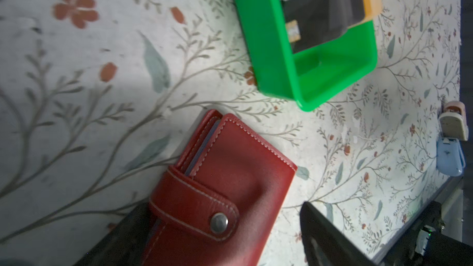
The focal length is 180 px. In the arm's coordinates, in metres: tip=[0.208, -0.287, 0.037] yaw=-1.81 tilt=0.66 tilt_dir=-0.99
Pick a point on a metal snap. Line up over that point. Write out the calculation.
Metal snap: pixel (219, 221)
Spot straight below the gripper: (221, 213)
Error right in the image ≈ -0.001 m
Error up in the image ≈ -0.003 m
Image right, in the arm's axes = (cos(yaw), sin(yaw)) = (cos(-1.81), sin(-1.81)) = (-0.237, -0.972)
Image up, in the arm's axes = (-sin(yaw), cos(yaw)) = (0.972, -0.237)
Move = error right × image right + error up × image up = -0.001 × (-0.237, -0.972) + (-0.003) × (0.972, -0.237) = (-0.003, 0.002) m
Goal = tip + move = (0.208, -0.287) + (-0.003, 0.002) = (0.205, -0.285) m
Distance to move = √((-0.003)² + 0.002²) = 0.004 m
Already lined up (within 0.02 m)? 0.004 < 0.02, so yes
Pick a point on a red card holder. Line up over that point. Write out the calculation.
Red card holder: pixel (217, 197)
Spot straight below the gripper: (221, 213)
Error right in the image ≈ -0.001 m
Error up in the image ≈ 0.008 m
Image right, in the arm's axes = (cos(yaw), sin(yaw)) = (cos(-1.81), sin(-1.81)) = (-0.237, -0.972)
Image up, in the arm's axes = (-sin(yaw), cos(yaw)) = (0.972, -0.237)
Move = error right × image right + error up × image up = -0.001 × (-0.237, -0.972) + 0.008 × (0.972, -0.237) = (0.008, -0.001) m
Goal = tip + move = (0.208, -0.287) + (0.008, -0.001) = (0.216, -0.288) m
Distance to move = √(0.008² + (-0.001)²) = 0.008 m
Already lined up (within 0.02 m)? 0.008 < 0.02, so yes
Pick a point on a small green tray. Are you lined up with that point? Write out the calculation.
Small green tray: pixel (342, 54)
Spot straight below the gripper: (221, 213)
Error right in the image ≈ 0.113 m
Error up in the image ≈ 0.097 m
Image right, in the arm's axes = (cos(yaw), sin(yaw)) = (cos(-1.81), sin(-1.81)) = (-0.237, -0.972)
Image up, in the arm's axes = (-sin(yaw), cos(yaw)) = (0.972, -0.237)
Move = error right × image right + error up × image up = 0.113 × (-0.237, -0.972) + 0.097 × (0.972, -0.237) = (0.068, -0.133) m
Goal = tip + move = (0.208, -0.287) + (0.068, -0.133) = (0.276, -0.420) m
Distance to move = √(0.068² + (-0.133)²) = 0.149 m
Lined up (within 0.02 m)? 0.149 ≥ 0.02, so no
